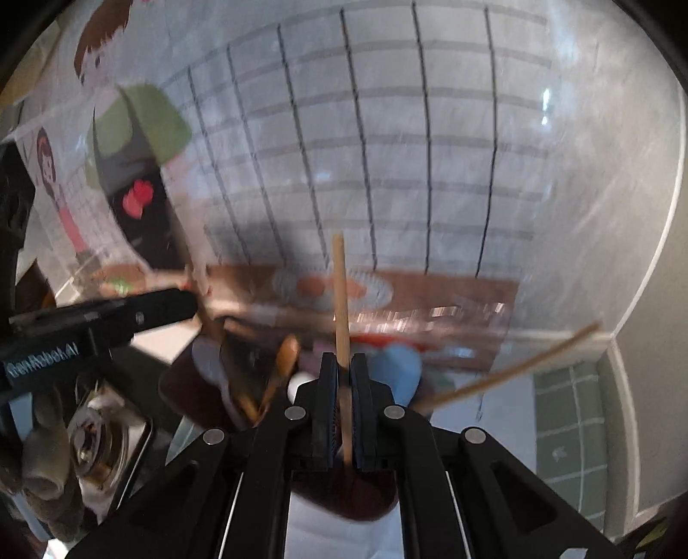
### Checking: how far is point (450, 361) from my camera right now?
I'd estimate 23.9 cm.

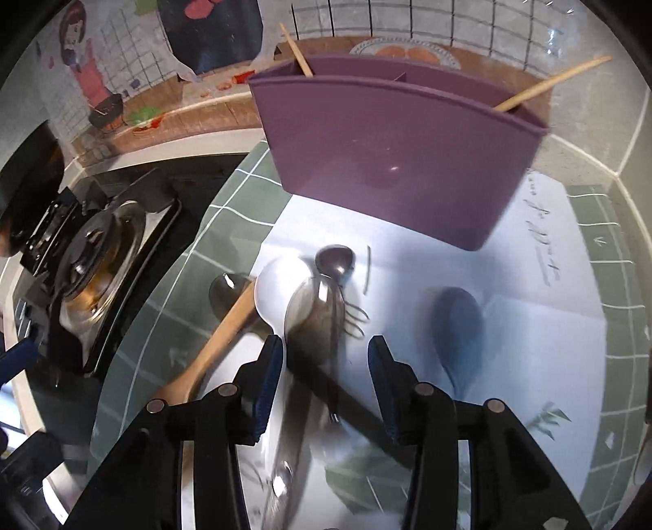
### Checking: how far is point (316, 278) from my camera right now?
I'd estimate 15.7 cm.

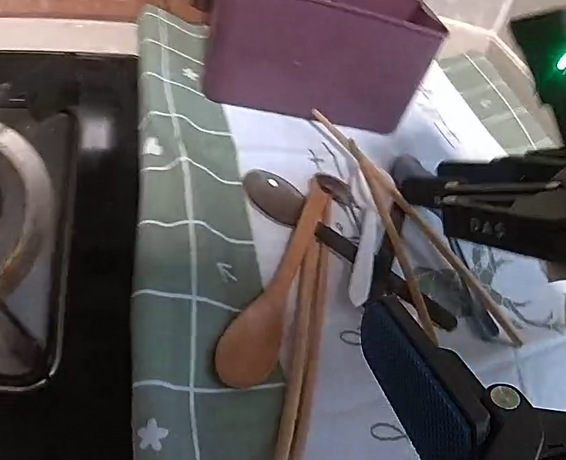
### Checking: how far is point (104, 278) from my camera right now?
I'd estimate 22.9 cm.

